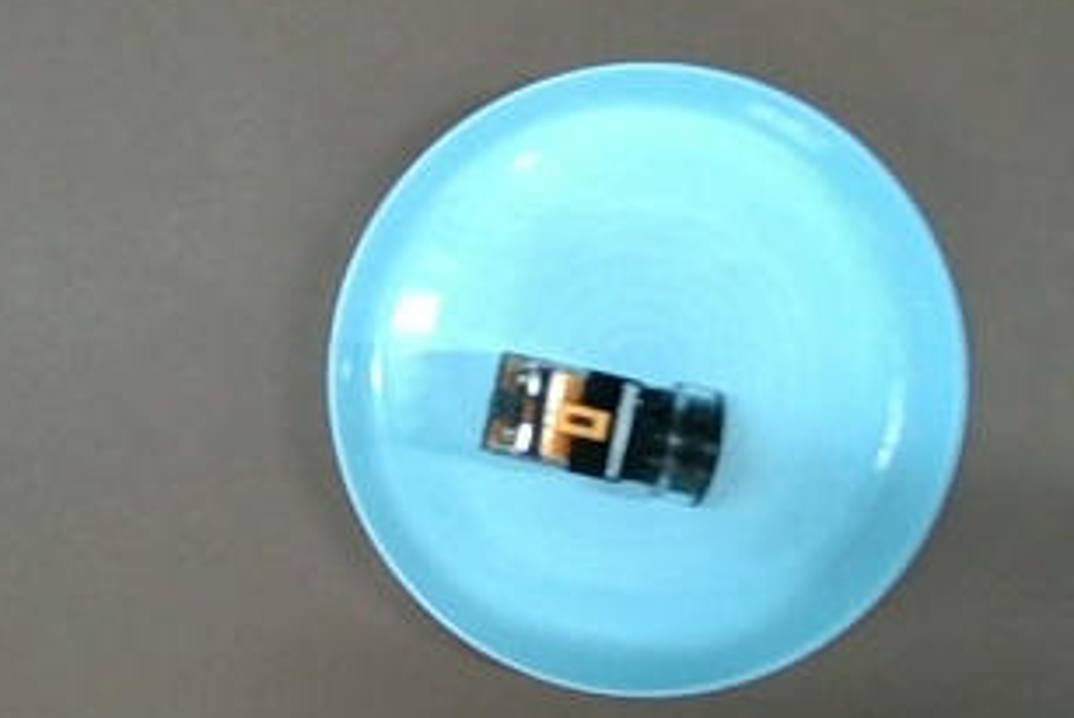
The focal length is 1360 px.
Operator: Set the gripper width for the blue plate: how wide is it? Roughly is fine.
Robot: 19 cm
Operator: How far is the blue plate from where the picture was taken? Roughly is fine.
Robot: 42 cm
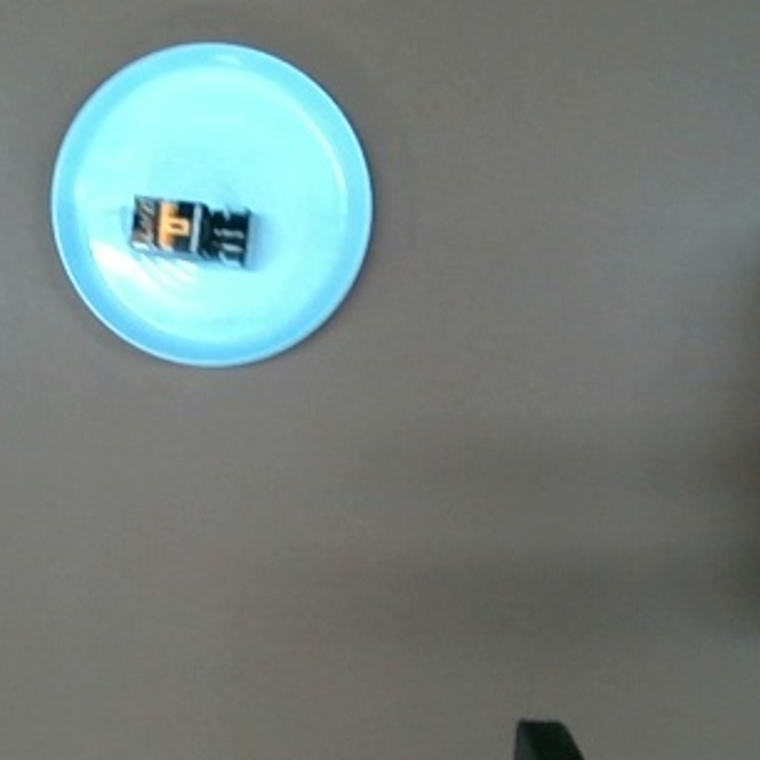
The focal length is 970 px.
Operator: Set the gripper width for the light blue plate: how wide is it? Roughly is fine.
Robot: 19 cm
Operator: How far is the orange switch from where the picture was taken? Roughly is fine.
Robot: 54 cm
